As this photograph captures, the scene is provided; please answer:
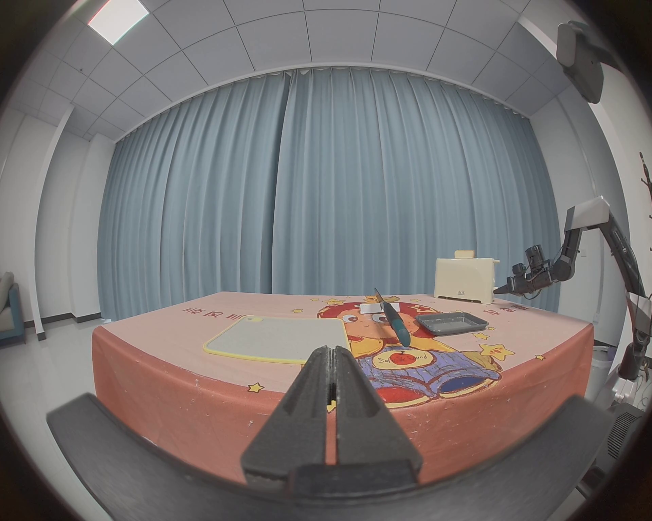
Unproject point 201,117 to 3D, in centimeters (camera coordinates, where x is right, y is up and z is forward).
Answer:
(-132.4, 153.0, 132.1)

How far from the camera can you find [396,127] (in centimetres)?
122.6

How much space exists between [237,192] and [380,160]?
1147 mm

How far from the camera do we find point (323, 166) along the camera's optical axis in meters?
1.244

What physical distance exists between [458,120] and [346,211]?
1529 mm

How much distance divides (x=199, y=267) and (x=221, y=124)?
4.426 feet

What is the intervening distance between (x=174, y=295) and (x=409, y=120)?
103.78 inches

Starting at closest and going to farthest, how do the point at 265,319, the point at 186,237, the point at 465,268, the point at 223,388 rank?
the point at 223,388 < the point at 265,319 < the point at 465,268 < the point at 186,237

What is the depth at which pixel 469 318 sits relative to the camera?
0.351m

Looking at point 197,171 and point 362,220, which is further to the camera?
point 197,171

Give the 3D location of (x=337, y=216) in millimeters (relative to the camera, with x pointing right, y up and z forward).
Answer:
(84, 304, 1226)

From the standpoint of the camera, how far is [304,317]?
0.453 meters

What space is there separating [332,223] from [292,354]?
3.408ft

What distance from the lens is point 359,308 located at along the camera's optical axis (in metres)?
0.541

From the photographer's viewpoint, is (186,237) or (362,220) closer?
(362,220)

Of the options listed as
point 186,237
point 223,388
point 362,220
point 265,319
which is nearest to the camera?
point 223,388

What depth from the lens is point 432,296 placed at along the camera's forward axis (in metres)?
0.656

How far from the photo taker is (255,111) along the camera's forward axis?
1.253 meters

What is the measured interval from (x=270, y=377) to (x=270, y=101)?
2.003 metres

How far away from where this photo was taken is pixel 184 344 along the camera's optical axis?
250 mm

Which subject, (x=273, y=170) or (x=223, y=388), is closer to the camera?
(x=223, y=388)

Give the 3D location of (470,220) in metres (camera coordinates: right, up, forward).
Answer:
(1.193, 0.326, 1.192)

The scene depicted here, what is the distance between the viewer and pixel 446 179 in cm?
119.4
